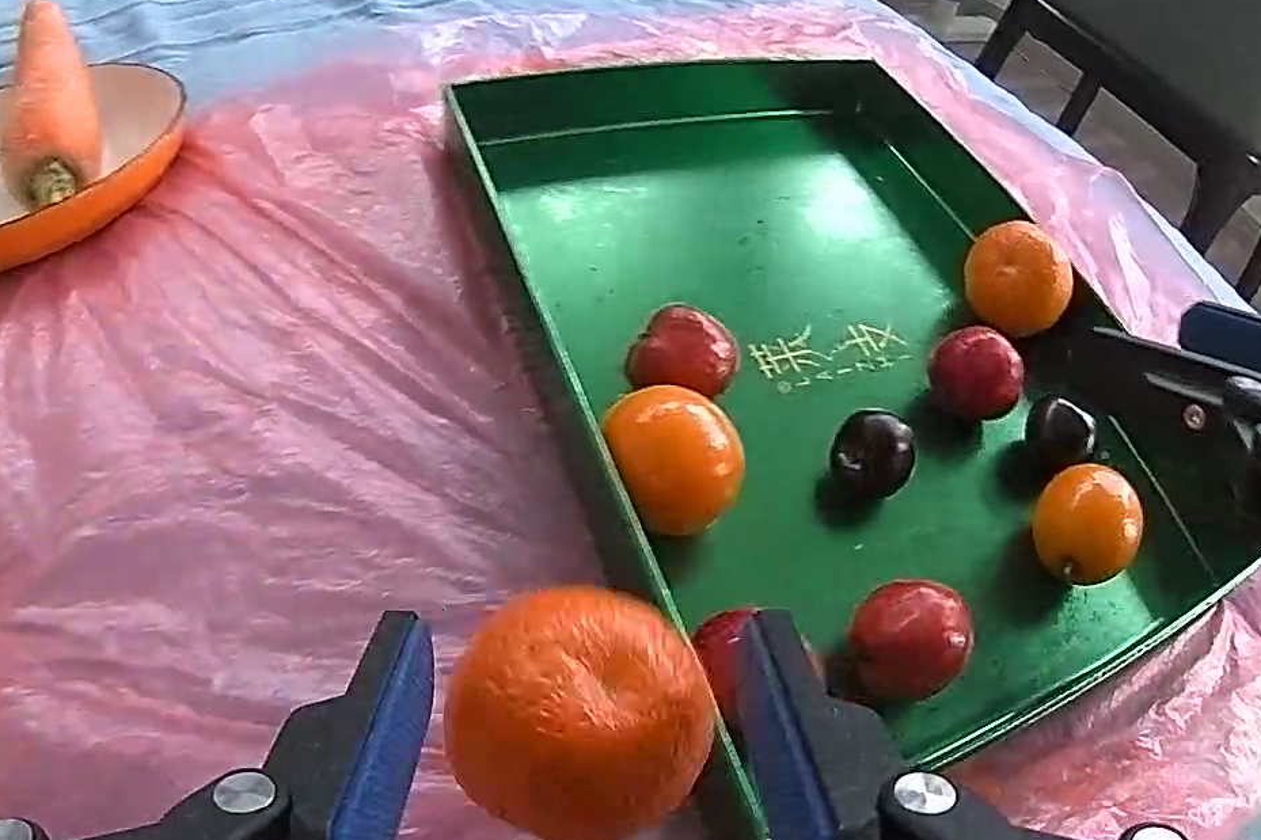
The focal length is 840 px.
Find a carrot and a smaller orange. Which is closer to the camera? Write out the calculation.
Carrot: pixel (48, 113), depth ≈ 28.3 cm
Smaller orange: pixel (675, 449), depth ≈ 21.7 cm
Comparison: 21.7 < 28.3
Closer: smaller orange
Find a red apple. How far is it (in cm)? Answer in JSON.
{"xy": [908, 639], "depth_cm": 19.7}
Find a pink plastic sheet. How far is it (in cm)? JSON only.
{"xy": [33, 542], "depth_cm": 20.3}
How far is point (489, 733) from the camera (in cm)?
10.2
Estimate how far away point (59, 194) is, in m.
0.278
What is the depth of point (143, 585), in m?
0.201
